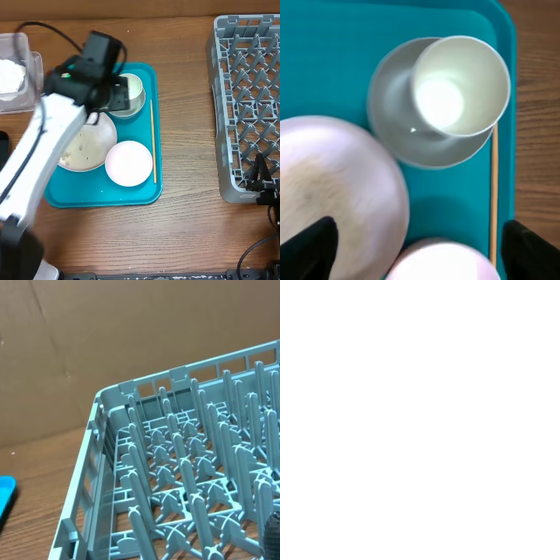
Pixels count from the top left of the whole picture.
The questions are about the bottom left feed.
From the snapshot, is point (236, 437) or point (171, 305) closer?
point (236, 437)

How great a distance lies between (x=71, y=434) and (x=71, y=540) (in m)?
0.425

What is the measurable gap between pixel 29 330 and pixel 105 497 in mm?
383

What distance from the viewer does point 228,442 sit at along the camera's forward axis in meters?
0.339

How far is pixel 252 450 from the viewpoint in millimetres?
393

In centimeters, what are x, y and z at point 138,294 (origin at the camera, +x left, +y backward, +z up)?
(0.4, -52.8, 23.4)

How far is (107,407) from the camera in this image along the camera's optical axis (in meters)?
0.521

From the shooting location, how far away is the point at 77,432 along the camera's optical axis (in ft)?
2.063

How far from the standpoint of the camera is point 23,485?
489 mm

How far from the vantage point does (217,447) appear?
1.292 ft

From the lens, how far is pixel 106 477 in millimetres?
377

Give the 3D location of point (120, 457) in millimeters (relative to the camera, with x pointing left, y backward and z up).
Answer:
(33, -479, -64)

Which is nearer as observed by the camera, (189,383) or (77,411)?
(189,383)

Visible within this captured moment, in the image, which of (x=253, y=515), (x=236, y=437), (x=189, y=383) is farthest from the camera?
(x=189, y=383)

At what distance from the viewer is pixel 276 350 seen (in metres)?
0.487

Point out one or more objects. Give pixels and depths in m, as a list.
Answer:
- dish rack [245,483]: 0.292 m

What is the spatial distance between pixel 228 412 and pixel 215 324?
0.184 meters

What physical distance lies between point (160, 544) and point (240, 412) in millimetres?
251
